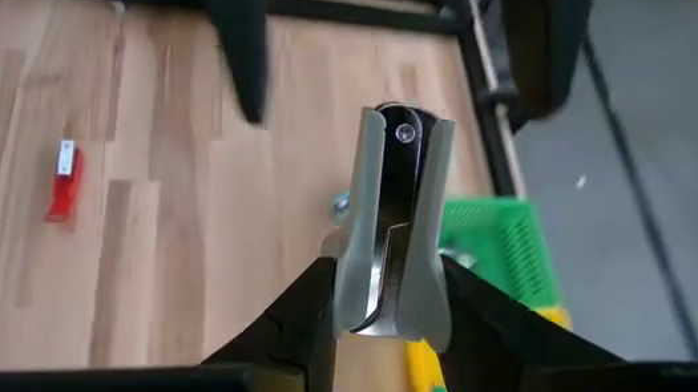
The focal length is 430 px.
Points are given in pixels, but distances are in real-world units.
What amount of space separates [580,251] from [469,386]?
1.716 metres

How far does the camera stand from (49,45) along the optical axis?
0.434m

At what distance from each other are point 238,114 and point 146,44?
127 millimetres

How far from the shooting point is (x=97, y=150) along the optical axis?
40.6cm

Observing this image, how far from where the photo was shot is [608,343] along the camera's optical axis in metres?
1.452

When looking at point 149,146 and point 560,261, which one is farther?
point 560,261

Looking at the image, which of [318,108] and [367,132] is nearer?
[367,132]

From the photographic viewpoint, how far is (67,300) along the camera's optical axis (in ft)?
1.155

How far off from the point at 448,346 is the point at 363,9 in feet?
1.778

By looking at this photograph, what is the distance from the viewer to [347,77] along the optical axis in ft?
1.704

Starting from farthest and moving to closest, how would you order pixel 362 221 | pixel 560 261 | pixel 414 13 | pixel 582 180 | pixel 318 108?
pixel 582 180
pixel 560 261
pixel 414 13
pixel 318 108
pixel 362 221

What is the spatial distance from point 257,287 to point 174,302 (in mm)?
72

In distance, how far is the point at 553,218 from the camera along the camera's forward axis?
62.86 inches

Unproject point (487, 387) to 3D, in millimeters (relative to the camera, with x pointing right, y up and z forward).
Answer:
(23, -31, 70)

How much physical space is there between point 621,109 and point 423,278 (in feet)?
7.303

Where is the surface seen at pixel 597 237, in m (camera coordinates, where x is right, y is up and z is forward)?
(0.936, -0.156, 1.617)

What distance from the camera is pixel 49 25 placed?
1.451ft

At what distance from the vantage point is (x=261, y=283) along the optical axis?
399mm

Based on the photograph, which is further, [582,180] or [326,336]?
[582,180]

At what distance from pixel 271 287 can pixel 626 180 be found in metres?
1.843

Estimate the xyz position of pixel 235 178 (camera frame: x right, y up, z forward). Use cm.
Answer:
(-11.3, 1.7, 43.3)

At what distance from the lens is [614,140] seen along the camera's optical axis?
184.4 centimetres

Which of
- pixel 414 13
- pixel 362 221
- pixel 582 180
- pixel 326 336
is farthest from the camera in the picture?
pixel 582 180
